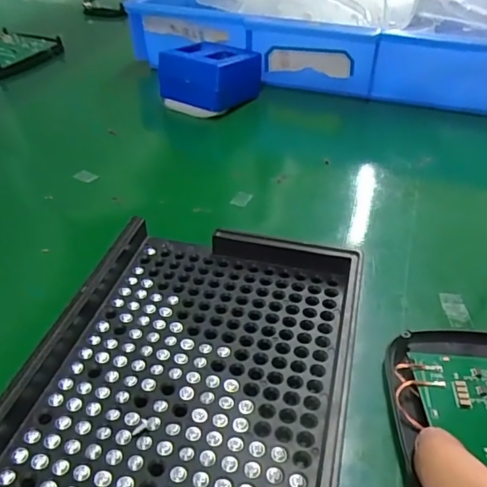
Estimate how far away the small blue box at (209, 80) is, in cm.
32.8
